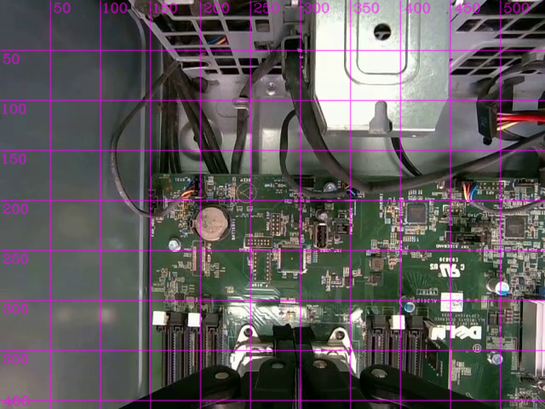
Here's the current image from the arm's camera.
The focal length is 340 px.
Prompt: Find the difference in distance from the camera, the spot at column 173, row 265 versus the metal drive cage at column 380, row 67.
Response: 8.8 cm

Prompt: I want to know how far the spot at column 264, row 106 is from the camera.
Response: 21.8 cm

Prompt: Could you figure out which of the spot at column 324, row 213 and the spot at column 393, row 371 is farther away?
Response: the spot at column 324, row 213

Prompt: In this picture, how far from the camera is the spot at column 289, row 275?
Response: 20.5 cm

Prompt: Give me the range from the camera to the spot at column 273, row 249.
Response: 20.5 cm

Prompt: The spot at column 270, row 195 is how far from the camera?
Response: 20.5 cm

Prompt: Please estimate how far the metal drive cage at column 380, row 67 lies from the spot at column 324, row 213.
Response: 9.0 cm

